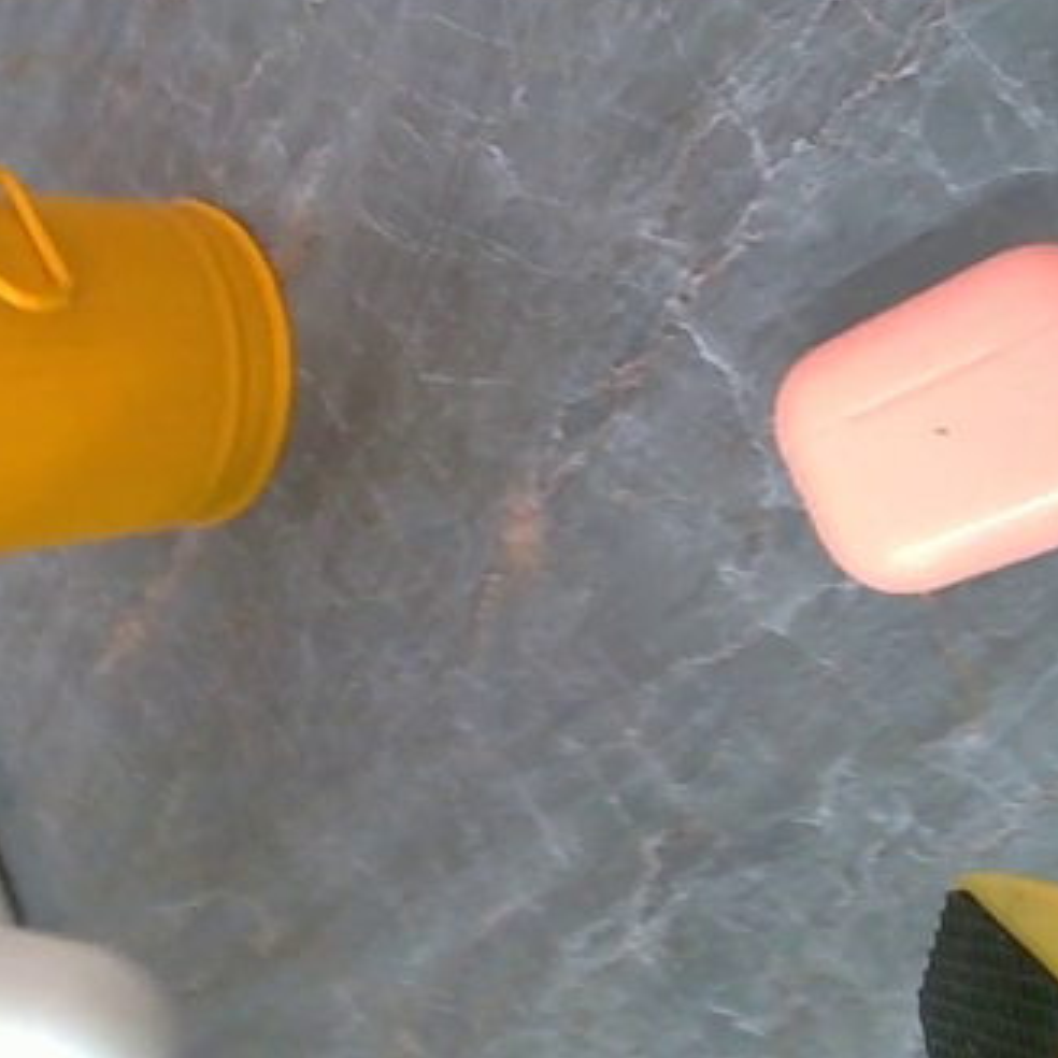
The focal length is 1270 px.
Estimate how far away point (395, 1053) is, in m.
0.326
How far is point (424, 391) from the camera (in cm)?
29.8
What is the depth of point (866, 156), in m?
0.220
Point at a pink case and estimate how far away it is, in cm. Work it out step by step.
Position in the image: (995, 420)
Endpoints: (922, 294), (1043, 551)
Apparent size = √((1043 − 922)² + (551 − 294)²) = 284 px
Actual size ≈ 4.3 cm
Depth = focal length × actual size ÷ apparent size = 1270 × 4.3 ÷ 284 = 19.2 cm
